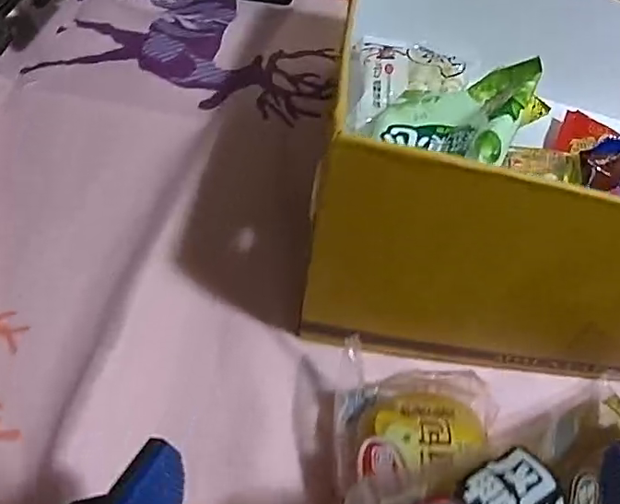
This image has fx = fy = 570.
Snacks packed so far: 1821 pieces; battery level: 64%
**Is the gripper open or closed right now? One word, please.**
Open

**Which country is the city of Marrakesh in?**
Marrakesh is in Morocco.

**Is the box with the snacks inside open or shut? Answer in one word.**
Open

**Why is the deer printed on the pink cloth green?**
It's purple, not green.

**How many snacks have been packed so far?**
So far, 1821 pieces have been packed.

**Please report the distance between the lens and point column 479, row 55.**
36.8 centimetres

**What's the depth to the yellow cardboard box at column 573, row 274?**
18.8 centimetres

